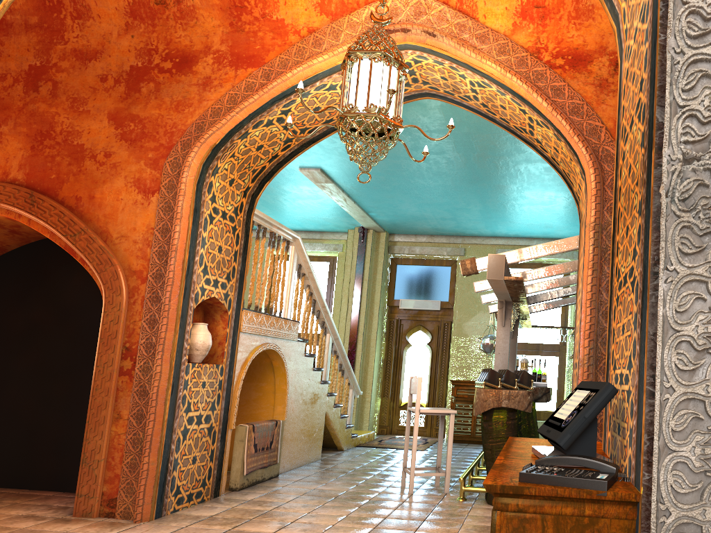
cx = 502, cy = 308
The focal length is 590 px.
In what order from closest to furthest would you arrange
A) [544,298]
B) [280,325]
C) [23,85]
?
[23,85]
[280,325]
[544,298]

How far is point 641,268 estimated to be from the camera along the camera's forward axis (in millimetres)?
1956

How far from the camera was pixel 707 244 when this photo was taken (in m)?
1.70

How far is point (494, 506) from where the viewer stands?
1.81m

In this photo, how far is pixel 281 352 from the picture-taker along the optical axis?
737 centimetres

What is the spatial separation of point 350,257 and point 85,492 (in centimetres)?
833

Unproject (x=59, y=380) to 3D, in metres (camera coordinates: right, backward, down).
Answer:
(-4.52, -6.10, 0.74)

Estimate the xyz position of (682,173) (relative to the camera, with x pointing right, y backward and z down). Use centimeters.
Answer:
(53, -171, -39)

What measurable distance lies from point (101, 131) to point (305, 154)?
3.25 m

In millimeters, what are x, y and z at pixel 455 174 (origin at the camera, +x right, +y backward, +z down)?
(-688, -9125, -2074)

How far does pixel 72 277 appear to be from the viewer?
20.4 feet

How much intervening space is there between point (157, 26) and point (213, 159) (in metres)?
1.36

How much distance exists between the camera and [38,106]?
560 centimetres

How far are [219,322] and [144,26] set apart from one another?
2.89m

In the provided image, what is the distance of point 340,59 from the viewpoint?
17.8 feet

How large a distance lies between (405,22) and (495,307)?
5.26 metres

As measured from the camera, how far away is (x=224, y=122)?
5.35m

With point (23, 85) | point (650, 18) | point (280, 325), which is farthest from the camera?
point (280, 325)

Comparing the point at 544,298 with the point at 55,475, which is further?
the point at 544,298

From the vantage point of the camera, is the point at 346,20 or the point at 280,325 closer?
the point at 346,20

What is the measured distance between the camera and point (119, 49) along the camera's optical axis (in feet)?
18.3

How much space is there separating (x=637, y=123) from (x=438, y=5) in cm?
371

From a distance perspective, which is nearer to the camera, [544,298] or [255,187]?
[255,187]
